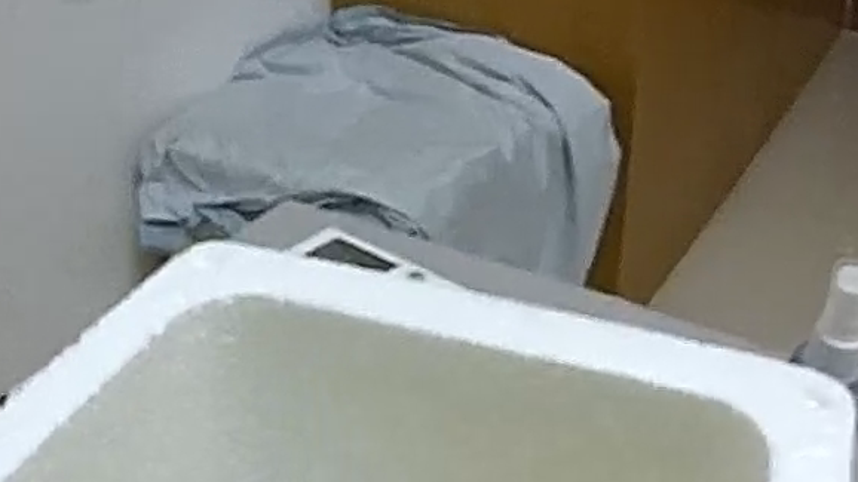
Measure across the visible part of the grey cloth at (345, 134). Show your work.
Physical size ≈ 68.8 cm
Edge pixels: (169, 121), (618, 155)
Size in the image = sqrt((618 - 169)^2 + (155 - 121)^2) = 450 px
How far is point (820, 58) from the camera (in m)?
2.87
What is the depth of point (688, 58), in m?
1.53
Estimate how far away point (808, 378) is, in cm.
18.5
